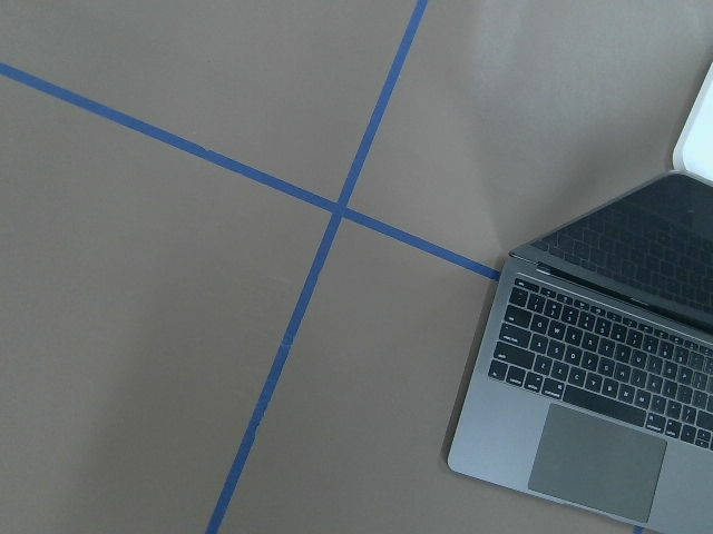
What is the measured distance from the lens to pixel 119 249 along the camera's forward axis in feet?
1.504

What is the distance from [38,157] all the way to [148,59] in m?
0.132

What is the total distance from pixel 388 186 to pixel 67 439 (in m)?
0.364

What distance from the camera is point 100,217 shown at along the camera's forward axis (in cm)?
45.8

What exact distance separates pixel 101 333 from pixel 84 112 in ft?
0.649

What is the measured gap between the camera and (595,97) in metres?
0.553

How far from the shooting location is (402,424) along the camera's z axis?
49.0 cm

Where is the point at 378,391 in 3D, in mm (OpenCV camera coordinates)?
(20, 115, 488)

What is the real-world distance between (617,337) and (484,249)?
0.546 feet

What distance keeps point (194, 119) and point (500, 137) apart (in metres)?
0.302

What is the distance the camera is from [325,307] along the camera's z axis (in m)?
0.486

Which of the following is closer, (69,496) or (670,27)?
(69,496)

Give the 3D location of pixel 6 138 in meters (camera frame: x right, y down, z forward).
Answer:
(-0.306, -0.114, 0.450)

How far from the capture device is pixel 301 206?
1.606 feet

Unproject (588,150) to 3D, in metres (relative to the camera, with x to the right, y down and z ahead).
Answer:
(0.246, -0.126, 0.547)

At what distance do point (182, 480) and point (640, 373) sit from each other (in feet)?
1.499

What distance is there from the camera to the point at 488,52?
53.5 centimetres

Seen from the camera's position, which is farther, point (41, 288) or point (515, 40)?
point (515, 40)

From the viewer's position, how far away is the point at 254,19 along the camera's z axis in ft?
1.627

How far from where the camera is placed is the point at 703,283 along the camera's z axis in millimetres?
445

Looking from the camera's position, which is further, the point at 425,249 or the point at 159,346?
the point at 425,249
